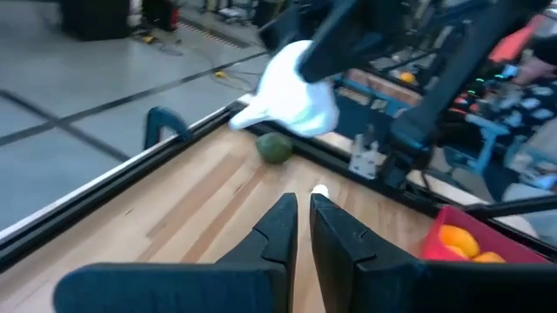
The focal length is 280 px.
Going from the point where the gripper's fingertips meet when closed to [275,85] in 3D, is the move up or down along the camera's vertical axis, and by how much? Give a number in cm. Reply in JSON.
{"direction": "up", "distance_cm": 6.2}

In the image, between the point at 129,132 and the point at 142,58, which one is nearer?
the point at 129,132

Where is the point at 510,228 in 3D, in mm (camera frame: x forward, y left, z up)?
(577, -476, -144)

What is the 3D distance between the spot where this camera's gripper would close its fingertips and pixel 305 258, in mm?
297

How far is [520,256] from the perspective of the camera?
1.445 ft

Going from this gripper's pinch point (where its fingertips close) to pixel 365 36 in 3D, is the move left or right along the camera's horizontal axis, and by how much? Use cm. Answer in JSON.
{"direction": "right", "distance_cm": 4.5}

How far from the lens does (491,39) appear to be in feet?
1.41

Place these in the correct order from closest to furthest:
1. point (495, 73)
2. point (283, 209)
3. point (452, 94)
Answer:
point (283, 209), point (452, 94), point (495, 73)

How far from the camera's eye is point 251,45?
474.7 cm

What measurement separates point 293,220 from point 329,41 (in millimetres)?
121

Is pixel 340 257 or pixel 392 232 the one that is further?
pixel 392 232

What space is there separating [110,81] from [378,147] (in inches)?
99.21

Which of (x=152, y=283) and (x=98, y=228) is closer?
(x=152, y=283)

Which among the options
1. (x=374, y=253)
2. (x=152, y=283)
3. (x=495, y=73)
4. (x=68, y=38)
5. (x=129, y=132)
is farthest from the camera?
(x=68, y=38)

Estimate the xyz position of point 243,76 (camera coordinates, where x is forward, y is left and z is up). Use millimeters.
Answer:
(3487, 459, 1026)

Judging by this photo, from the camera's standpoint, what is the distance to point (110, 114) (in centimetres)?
203.0

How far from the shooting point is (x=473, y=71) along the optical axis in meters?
0.45

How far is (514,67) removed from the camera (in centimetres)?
120.0

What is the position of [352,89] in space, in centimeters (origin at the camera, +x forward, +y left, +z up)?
(154.8, -39.9, 37.9)

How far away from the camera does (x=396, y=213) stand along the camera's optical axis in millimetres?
531

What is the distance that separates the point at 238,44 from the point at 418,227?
15.119 ft

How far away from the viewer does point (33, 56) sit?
234.6cm

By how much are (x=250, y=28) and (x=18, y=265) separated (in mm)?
6076

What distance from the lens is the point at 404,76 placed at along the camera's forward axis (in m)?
1.61

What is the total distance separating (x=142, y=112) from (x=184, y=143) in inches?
76.46

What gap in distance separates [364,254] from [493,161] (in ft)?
7.70

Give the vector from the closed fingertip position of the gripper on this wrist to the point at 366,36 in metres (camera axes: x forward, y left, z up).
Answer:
(0.070, -0.045, 0.098)
